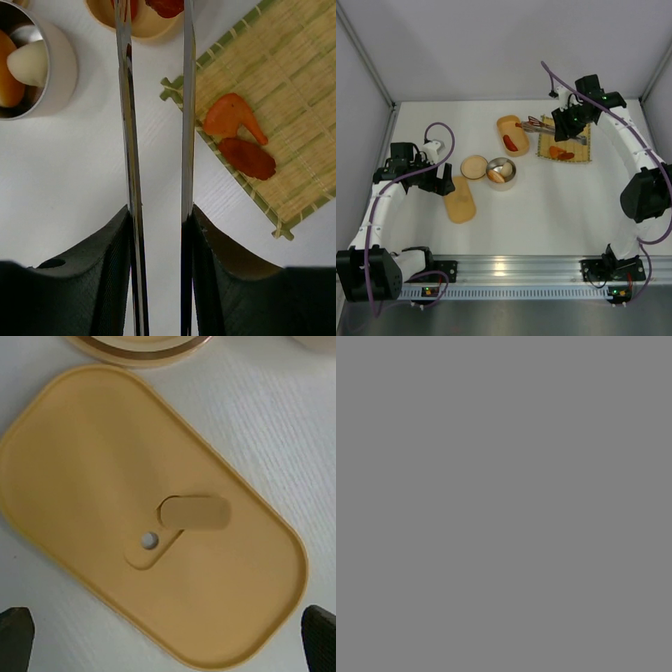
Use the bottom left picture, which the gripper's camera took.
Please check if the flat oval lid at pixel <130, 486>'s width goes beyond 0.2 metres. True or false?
false
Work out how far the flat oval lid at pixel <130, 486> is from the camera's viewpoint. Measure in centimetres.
25.4 centimetres
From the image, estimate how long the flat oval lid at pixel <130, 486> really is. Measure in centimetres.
18.9 centimetres
